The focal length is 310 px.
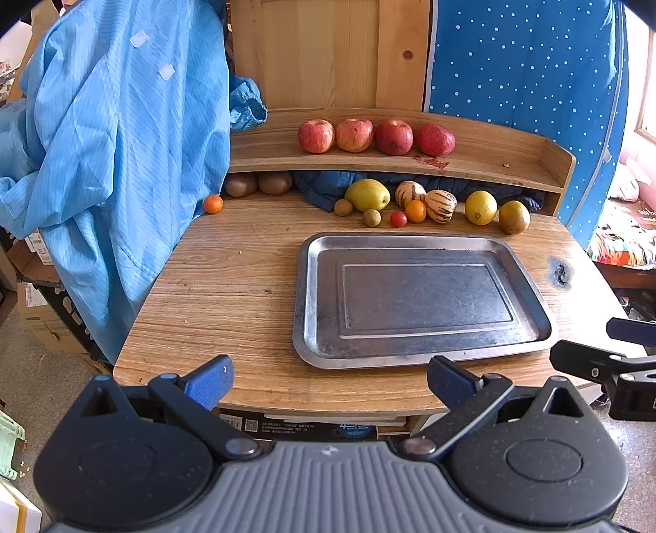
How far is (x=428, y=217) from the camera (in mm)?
450

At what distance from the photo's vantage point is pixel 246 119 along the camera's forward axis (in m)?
0.44

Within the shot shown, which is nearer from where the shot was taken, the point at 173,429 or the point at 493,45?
the point at 173,429

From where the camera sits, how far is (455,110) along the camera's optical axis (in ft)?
1.50

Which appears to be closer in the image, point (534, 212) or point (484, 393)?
point (484, 393)

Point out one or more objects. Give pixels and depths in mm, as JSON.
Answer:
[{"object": "round lemon", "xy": [481, 208], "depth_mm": 407}, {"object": "rectangular metal tray", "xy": [324, 361], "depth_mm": 263}, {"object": "small red tomato", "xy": [398, 218], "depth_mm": 422}, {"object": "curved wooden shelf", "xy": [492, 164], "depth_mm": 468}, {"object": "table", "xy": [230, 283], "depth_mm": 348}, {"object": "hanging blue striped coat", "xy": [119, 164], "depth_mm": 267}]

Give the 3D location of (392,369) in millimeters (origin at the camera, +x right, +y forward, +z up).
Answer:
(58, 270, -79)

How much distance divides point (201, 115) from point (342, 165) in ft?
0.77

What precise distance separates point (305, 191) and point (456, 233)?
243 millimetres

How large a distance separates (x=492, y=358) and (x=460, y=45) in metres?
0.49

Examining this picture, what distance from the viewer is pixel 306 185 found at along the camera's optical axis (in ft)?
1.56

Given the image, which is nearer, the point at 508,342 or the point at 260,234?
the point at 508,342

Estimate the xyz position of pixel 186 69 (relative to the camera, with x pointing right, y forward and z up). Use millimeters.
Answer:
(-208, 325, 310)

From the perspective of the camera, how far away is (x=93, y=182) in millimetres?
242

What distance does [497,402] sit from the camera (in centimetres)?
7.5

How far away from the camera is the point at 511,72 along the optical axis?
14.79 inches

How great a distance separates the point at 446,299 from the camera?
13.00 inches

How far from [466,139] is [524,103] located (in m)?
0.15
